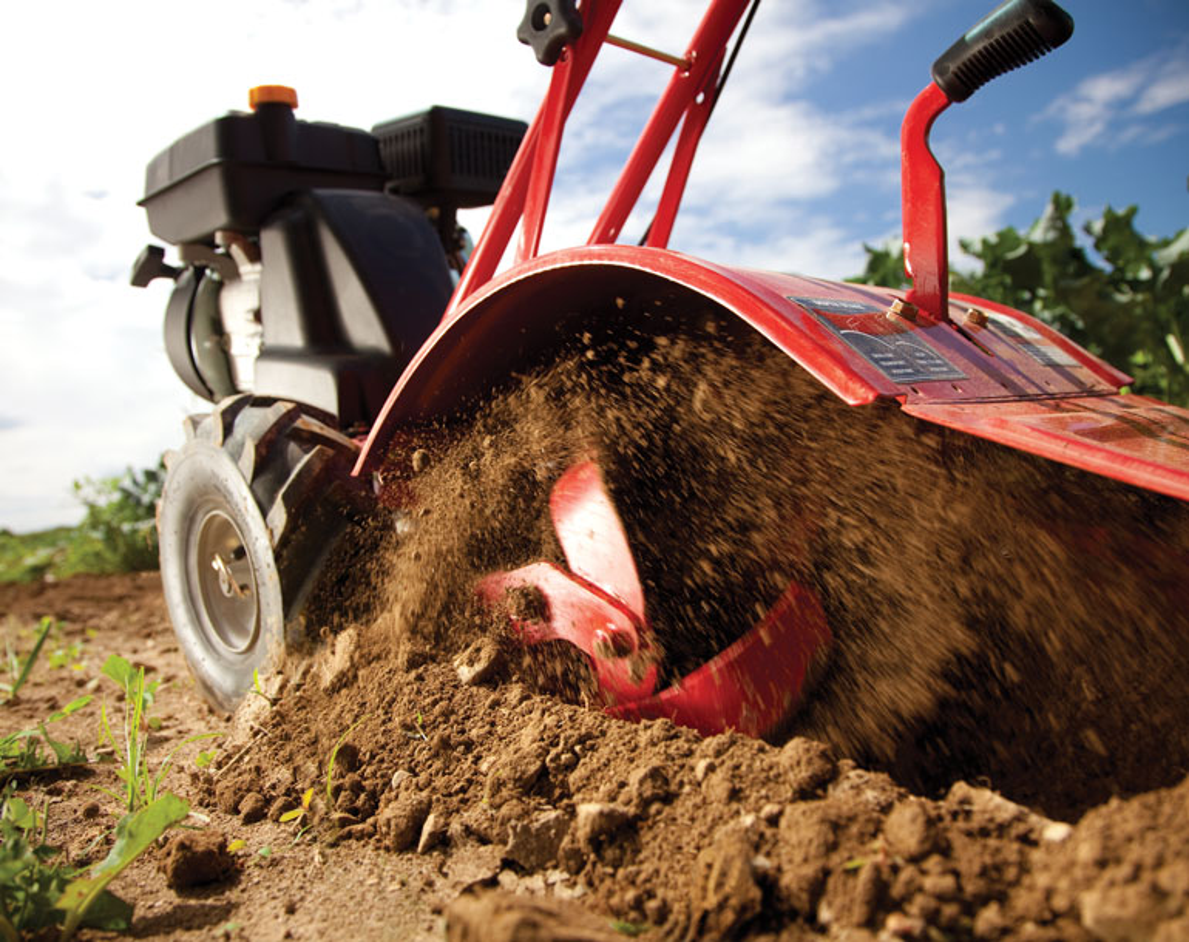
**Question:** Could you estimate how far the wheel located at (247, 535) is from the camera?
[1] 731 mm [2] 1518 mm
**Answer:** [2] 1518 mm

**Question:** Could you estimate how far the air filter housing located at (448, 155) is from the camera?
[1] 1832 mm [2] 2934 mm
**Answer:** [1] 1832 mm

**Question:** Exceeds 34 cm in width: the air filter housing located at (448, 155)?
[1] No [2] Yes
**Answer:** [1] No

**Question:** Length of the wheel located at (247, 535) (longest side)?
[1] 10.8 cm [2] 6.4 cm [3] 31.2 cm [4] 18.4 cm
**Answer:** [3] 31.2 cm

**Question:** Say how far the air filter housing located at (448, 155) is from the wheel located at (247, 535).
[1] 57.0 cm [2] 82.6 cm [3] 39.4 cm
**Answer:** [1] 57.0 cm

